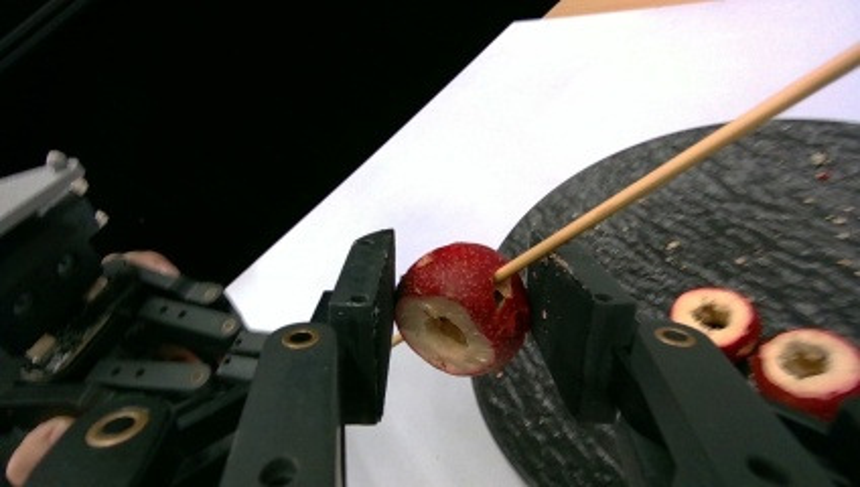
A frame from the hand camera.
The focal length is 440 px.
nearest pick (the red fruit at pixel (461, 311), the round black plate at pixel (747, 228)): red fruit
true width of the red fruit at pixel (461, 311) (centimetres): 2.8
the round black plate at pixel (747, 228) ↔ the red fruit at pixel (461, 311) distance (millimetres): 179
